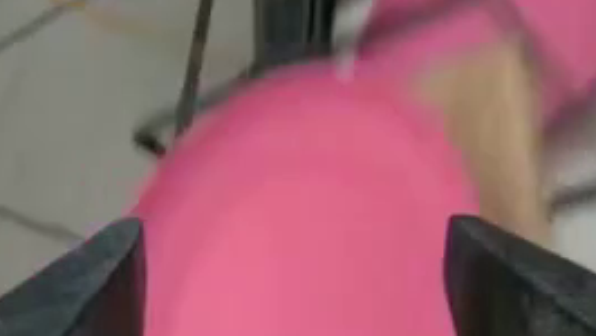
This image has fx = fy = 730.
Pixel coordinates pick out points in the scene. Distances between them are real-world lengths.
The spot at x=227, y=3 to the spot at x=397, y=274, how far?
2.062 m
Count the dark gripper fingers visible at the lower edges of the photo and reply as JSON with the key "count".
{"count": 2}
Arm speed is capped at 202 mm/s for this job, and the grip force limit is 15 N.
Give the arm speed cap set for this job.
202 mm/s
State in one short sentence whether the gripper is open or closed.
The gripper is open.
what is distance between the spot near x=296, y=305 and the spot at x=471, y=115
0.104 m
Please tell me the depth of the spot at x=532, y=256 as seen from the camera.
0.090 m
Depth-wise, how much farther is the spot at x=198, y=21 than the spot at x=330, y=265?
1.989 m
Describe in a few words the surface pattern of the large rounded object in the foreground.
plain, with no visible pattern
